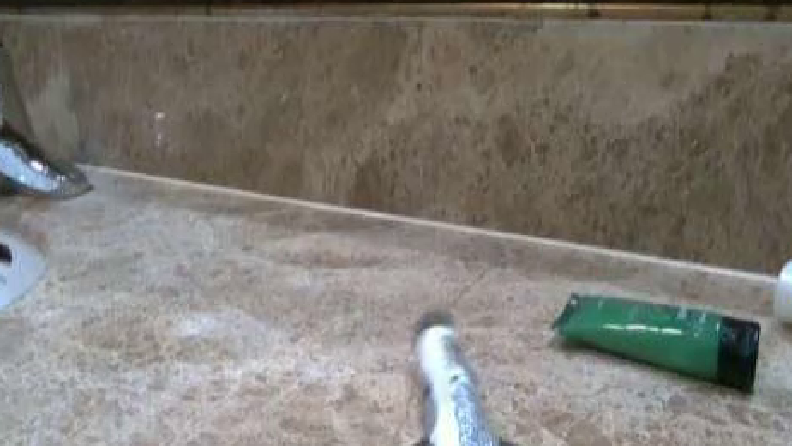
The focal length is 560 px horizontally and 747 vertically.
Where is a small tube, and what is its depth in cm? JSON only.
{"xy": [710, 345], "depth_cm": 27.1}
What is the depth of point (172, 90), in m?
0.562
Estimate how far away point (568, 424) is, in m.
0.256
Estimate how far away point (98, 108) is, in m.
0.612
